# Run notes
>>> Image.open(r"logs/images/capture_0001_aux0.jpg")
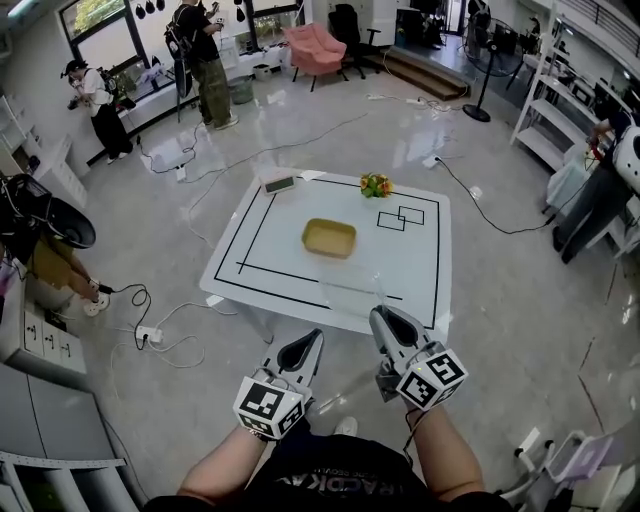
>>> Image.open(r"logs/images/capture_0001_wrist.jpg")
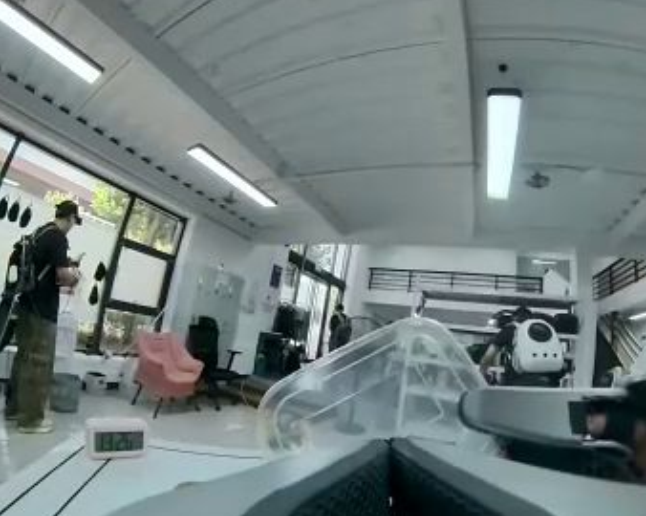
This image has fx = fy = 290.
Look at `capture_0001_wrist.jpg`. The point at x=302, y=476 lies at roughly 7 centimetres from the camera.
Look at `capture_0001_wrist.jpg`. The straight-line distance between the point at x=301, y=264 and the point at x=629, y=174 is 460 centimetres.
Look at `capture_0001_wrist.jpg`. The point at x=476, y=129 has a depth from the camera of 196 centimetres.
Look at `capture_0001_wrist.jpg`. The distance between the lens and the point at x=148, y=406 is 280 centimetres.
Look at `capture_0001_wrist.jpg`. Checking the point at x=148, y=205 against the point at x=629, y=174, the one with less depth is the point at x=629, y=174.
